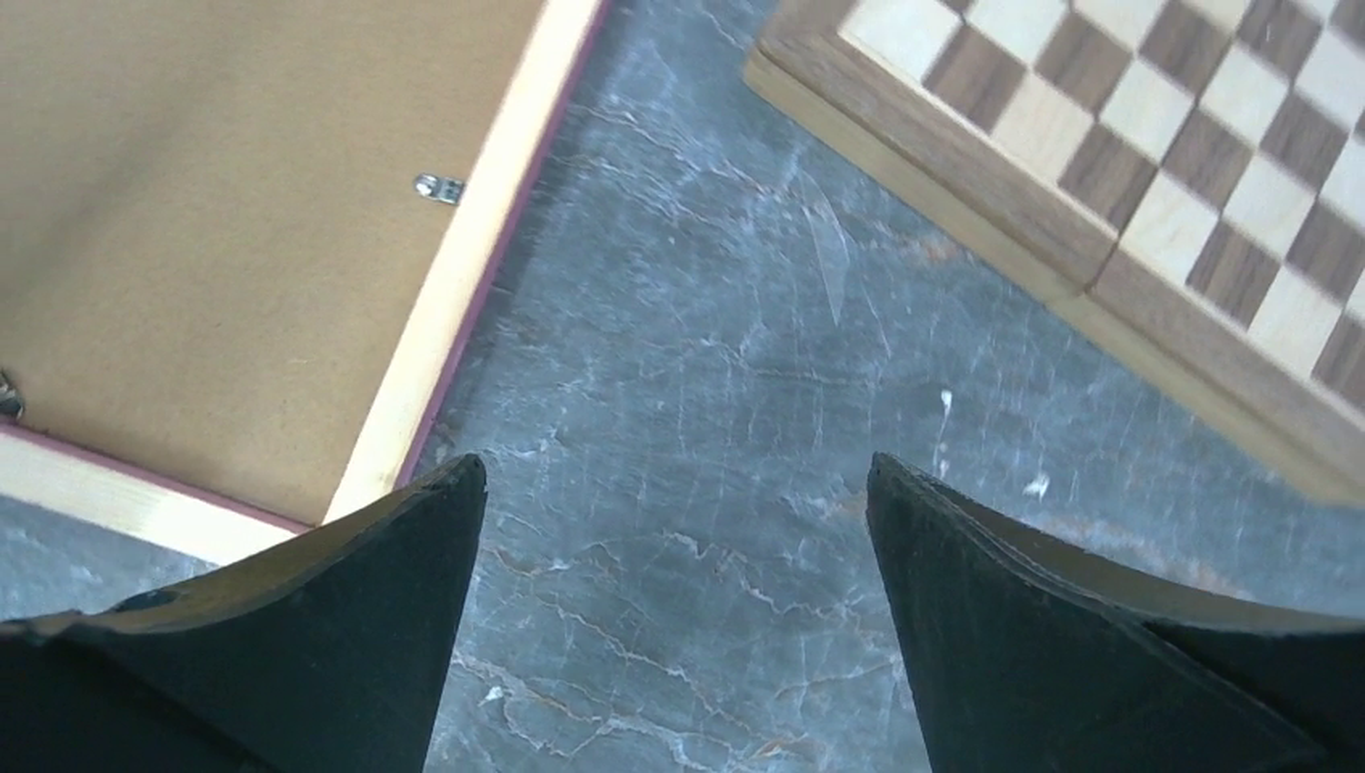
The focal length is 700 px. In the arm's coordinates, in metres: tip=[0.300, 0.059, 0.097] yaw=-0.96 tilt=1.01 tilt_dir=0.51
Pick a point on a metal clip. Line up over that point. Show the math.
Metal clip: at (438, 189)
Where the gripper would land: (634, 470)
Gap right in the image ≈ -0.065 m
Gap up in the image ≈ 0.090 m
Image right, in the arm's axes = (cos(yaw), sin(yaw)) = (cos(-0.96), sin(-0.96)) = (0.574, -0.819)
Image up, in the arm's axes = (-sin(yaw), cos(yaw)) = (0.819, 0.574)
Move = gap right × image right + gap up × image up = -0.065 × (0.574, -0.819) + 0.090 × (0.819, 0.574) = (0.036, 0.105) m
Target = tip + move = (0.300, 0.059) + (0.036, 0.105) = (0.336, 0.164) m
Length of the move = √(0.036² + 0.105²) = 0.111 m
Lined up already (within 0.02 m)? 0.111 ≥ 0.02, so no
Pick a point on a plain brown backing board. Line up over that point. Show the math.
Plain brown backing board: at (224, 129)
Where the gripper would land: (634, 470)
Gap right in the image ≈ -0.131 m
Gap up in the image ≈ 0.106 m
Image right, in the arm's axes = (cos(yaw), sin(yaw)) = (cos(-0.96), sin(-0.96)) = (0.574, -0.819)
Image up, in the arm's axes = (-sin(yaw), cos(yaw)) = (0.819, 0.574)
Move = gap right × image right + gap up × image up = -0.131 × (0.574, -0.819) + 0.106 × (0.819, 0.574) = (0.012, 0.168) m
Target = tip + move = (0.300, 0.059) + (0.012, 0.168) = (0.312, 0.227) m
Length of the move = √(0.012² + 0.168²) = 0.168 m
Lined up already (within 0.02 m)? 0.168 ≥ 0.02, so no
